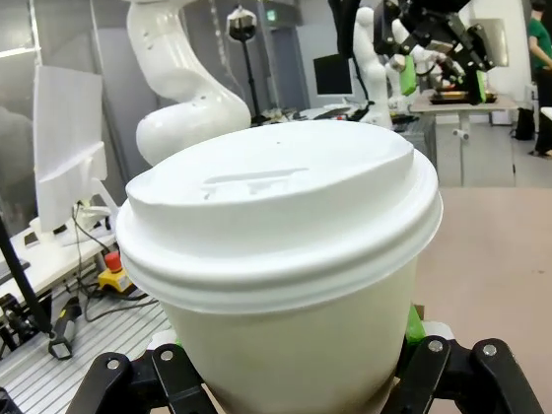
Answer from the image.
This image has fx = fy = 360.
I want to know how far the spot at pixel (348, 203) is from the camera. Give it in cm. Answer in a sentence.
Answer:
The camera sees the spot at pixel (348, 203) at a depth of 6.6 cm.
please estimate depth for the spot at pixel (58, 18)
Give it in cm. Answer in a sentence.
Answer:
The distance from the camera to the spot at pixel (58, 18) is 240.8 cm.
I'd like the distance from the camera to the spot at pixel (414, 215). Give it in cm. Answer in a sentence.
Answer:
The spot at pixel (414, 215) lies at roughly 7.1 cm from the camera.
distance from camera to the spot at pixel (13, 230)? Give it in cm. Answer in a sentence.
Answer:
From the viewpoint of this photo, the spot at pixel (13, 230) is 230.5 cm away.
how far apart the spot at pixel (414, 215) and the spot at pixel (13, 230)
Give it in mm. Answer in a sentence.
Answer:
In the real scene, the spot at pixel (414, 215) and the spot at pixel (13, 230) are separated by 3075 mm, point to point.
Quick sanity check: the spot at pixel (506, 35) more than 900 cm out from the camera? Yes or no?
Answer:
no
